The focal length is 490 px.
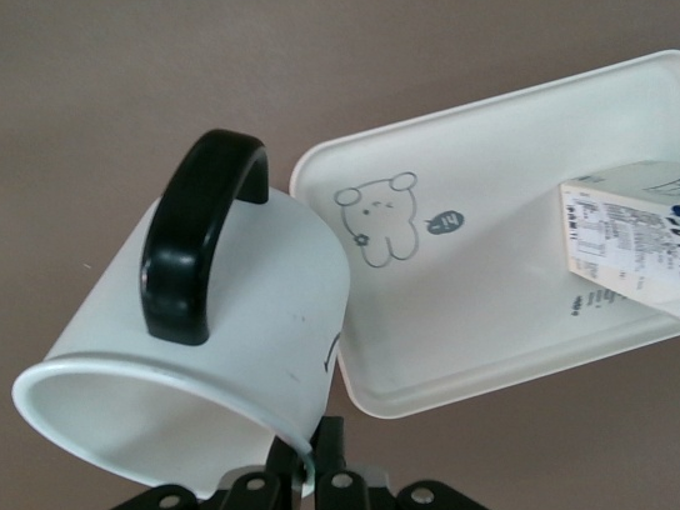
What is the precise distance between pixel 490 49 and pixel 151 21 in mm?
223

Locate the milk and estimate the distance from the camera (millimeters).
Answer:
(664,238), 276 millimeters

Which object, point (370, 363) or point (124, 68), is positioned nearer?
point (124, 68)

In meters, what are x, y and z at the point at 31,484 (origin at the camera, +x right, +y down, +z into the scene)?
(-0.244, 0.182, 0.378)

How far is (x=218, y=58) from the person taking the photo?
31.7 centimetres

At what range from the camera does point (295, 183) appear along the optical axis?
1.079 feet

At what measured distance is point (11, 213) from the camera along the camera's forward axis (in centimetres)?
32.9

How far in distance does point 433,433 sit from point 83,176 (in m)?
0.330

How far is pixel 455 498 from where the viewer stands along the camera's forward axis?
108 millimetres

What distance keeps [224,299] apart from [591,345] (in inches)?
13.93

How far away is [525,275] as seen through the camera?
0.371 m

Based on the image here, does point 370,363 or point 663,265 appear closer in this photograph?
point 663,265

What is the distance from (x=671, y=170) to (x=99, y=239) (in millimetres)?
391

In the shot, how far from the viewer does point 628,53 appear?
338 mm

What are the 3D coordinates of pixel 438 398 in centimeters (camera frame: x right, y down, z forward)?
(7.9, 11.5, 38.5)

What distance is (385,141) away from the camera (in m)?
0.336

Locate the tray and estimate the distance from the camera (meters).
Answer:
(501, 333), 0.380 meters

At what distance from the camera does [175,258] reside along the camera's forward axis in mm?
108

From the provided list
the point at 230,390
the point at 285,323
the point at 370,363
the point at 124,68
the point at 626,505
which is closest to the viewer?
the point at 230,390
